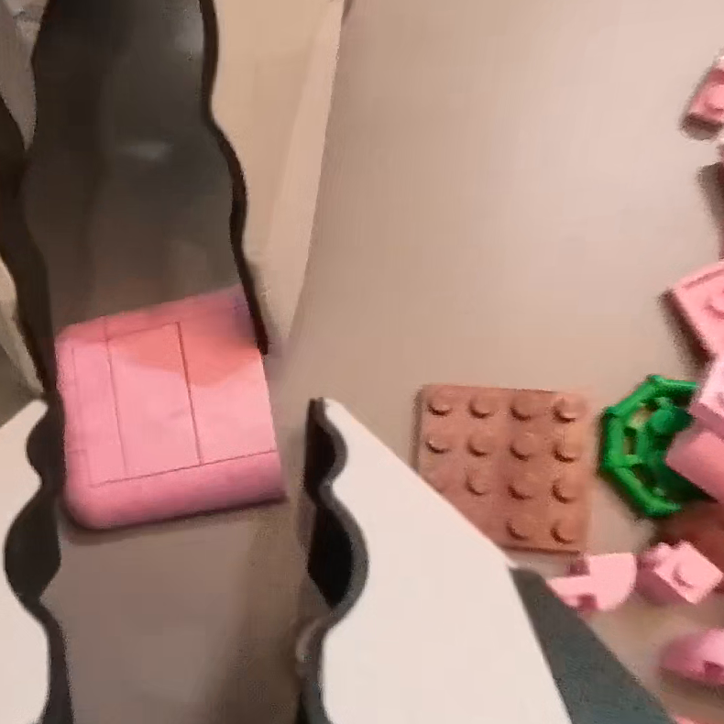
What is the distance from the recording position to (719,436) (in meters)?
0.147

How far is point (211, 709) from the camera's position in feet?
0.451

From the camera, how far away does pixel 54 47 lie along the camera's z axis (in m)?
0.192

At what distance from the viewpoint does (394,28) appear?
7.72 inches

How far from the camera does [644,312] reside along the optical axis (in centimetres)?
17.3

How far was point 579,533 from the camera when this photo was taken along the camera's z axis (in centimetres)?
15.0
